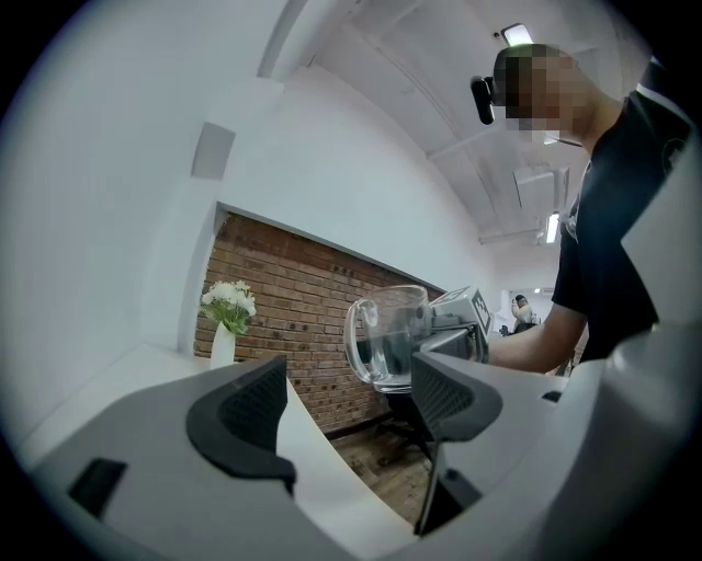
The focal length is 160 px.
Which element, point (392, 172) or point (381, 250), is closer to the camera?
point (381, 250)

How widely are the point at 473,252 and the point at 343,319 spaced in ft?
8.89

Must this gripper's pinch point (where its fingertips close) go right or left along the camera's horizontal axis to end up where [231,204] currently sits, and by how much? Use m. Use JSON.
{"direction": "left", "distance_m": 0.538}

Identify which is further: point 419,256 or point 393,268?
point 419,256

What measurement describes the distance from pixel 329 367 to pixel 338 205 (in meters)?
1.03

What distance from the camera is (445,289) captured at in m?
1.70

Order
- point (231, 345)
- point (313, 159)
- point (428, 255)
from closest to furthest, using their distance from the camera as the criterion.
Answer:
point (231, 345), point (313, 159), point (428, 255)

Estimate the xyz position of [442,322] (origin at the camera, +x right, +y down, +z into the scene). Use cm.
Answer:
(11.6, 5.7, 18.9)

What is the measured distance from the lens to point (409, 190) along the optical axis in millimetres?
1398

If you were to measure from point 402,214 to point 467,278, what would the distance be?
1.73 m

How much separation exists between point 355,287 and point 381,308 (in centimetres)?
101.2

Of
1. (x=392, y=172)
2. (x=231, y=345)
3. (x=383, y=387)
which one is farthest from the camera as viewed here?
(x=392, y=172)

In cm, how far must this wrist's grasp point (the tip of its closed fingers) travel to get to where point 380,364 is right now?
4.4

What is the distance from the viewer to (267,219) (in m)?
0.73

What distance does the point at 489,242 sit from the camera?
291.2 cm

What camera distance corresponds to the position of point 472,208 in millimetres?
2473

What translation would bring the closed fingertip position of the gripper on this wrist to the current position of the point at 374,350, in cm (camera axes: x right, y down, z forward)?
(1.5, 1.4, 3.6)

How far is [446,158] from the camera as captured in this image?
5.571 feet

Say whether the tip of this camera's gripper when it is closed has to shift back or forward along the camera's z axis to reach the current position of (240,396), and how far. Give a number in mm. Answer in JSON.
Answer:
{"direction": "back", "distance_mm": 63}

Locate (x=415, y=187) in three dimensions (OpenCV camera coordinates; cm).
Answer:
(64.4, -89.6, 146.4)

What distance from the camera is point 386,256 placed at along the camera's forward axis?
1.15 metres

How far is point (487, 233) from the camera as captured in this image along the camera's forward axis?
2.89 m

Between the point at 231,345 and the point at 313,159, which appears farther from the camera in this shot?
the point at 313,159

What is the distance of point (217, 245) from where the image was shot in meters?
0.69

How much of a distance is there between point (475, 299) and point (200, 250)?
2.913 ft

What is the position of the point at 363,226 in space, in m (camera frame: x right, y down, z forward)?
(0.087, -0.335, 1.041)

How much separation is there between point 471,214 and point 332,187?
301.4 centimetres
